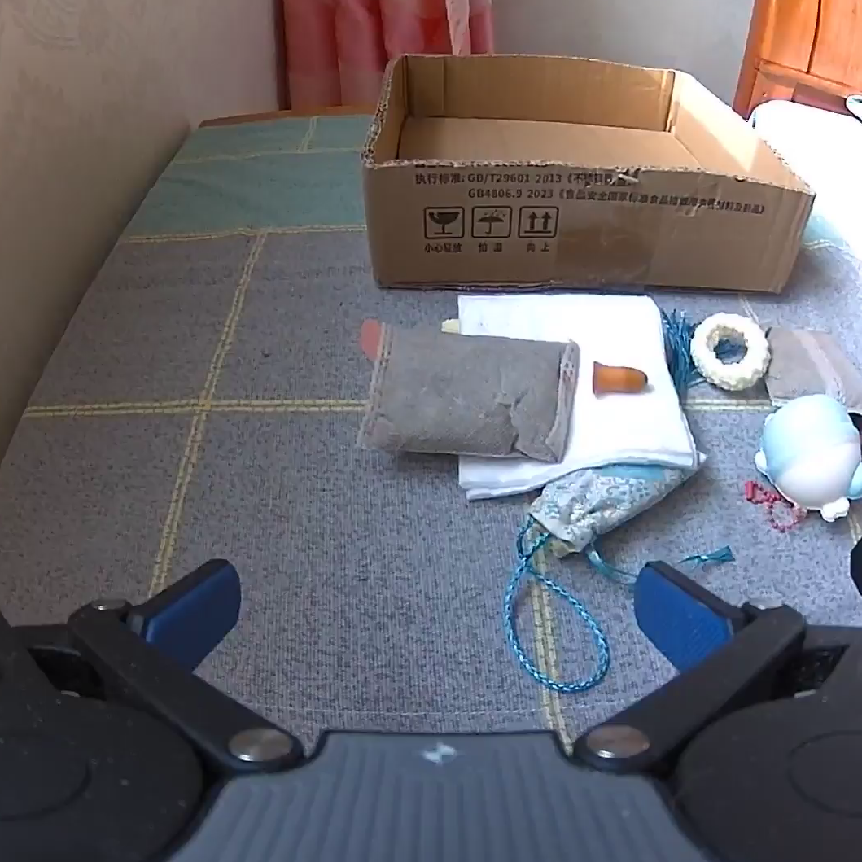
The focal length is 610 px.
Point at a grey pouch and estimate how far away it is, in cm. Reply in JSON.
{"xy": [466, 395], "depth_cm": 24.1}
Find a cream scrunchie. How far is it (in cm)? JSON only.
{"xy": [728, 325], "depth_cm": 28.8}
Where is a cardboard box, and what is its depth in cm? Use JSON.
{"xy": [506, 171], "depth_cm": 27.3}
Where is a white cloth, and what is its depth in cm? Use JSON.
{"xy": [614, 329], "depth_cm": 27.2}
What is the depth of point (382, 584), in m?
0.216
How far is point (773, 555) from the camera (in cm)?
22.0
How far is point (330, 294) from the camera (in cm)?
32.7
